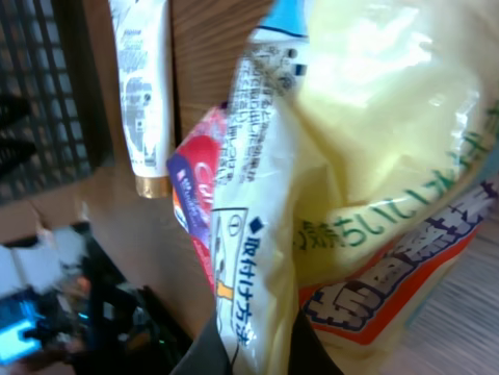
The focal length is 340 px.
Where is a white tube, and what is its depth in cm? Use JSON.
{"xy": [140, 16], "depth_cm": 30.5}
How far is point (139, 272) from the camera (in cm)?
61.3
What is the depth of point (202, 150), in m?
0.226
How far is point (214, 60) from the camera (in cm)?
28.5
